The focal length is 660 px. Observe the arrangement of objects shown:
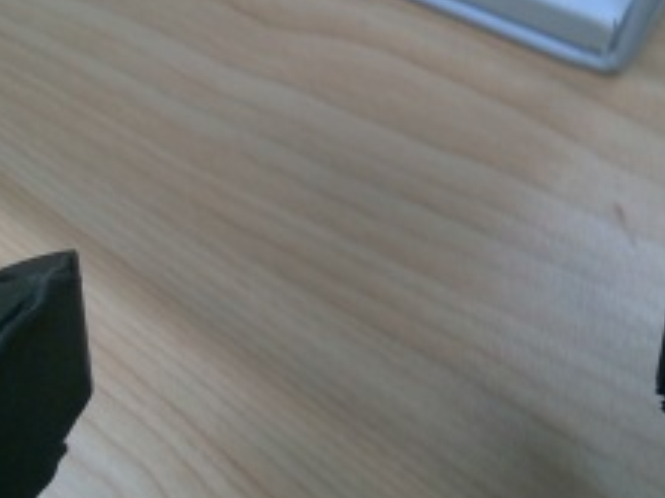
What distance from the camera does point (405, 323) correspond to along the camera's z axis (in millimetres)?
135

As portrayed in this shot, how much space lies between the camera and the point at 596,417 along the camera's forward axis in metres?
0.126

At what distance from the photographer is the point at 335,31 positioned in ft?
0.543

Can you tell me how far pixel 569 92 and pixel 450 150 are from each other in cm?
3.2

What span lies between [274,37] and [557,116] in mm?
72

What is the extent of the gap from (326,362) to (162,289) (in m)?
0.039

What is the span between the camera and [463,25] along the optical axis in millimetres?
163

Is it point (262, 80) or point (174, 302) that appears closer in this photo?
point (174, 302)

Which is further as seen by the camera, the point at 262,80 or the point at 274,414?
the point at 262,80

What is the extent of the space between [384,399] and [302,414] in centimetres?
1.6

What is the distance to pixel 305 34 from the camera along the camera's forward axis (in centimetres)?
16.6

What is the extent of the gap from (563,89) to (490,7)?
0.085 feet

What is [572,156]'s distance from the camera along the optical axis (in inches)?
5.79

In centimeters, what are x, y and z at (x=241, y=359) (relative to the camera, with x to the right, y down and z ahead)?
(-1.9, 2.2, 13.4)

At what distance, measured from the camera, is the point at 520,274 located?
137mm

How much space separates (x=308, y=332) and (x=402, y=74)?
0.221ft

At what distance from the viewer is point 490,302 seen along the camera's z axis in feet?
0.445

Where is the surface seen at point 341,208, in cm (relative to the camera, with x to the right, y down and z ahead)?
(0.2, -0.9, 14.6)

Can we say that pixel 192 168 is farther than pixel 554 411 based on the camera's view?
Yes

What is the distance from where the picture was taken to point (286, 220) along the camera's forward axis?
0.146m

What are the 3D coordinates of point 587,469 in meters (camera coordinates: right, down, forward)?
(0.046, 0.040, 0.122)
